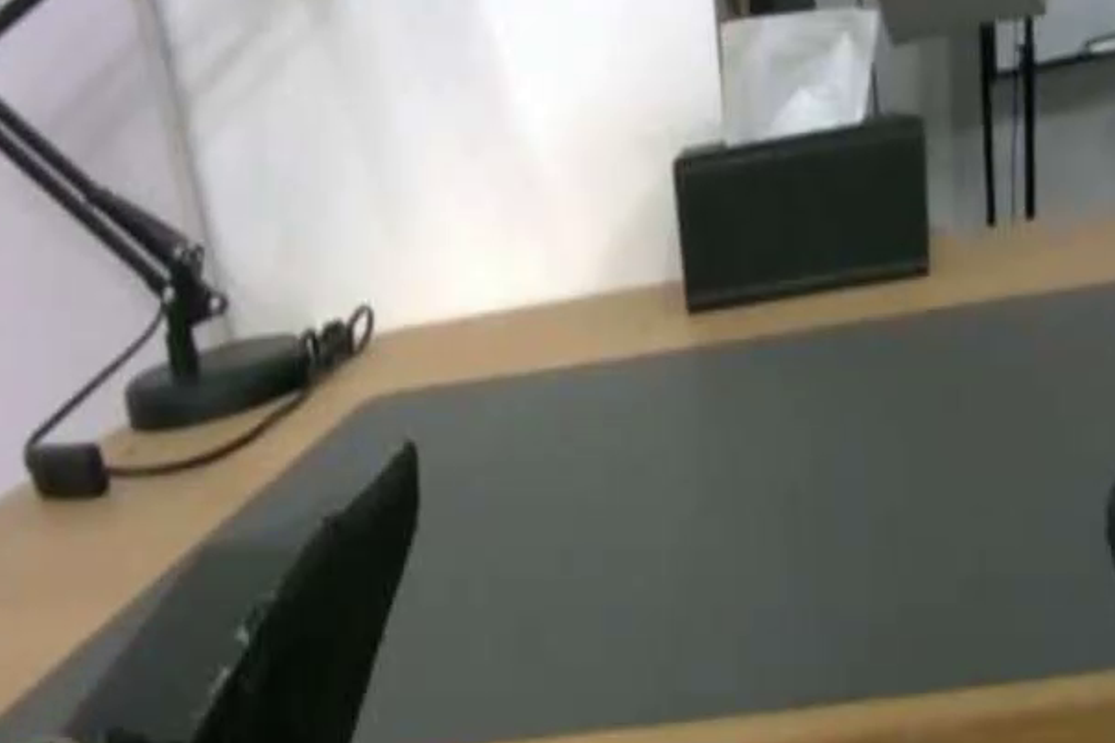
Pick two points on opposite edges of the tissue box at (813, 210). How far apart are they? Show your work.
Actual span ~ 19.1 cm
Edges: (680, 233), (925, 191)
Apparent span = sqrt((925 - 680)**2 + (233 - 191)**2) = 249 px
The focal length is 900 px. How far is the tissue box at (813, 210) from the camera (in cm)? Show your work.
Distance from the camera = focal length * actual span / apparent span = 900 * 19.1 / 249 = 69.0 cm
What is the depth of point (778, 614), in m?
0.32
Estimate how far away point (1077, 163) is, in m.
2.78
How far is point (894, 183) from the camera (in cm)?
69.0
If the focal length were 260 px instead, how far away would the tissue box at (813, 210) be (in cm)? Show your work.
Distance from the camera = focal length * actual span / apparent span = 260 * 19.1 / 249 = 19.9 cm
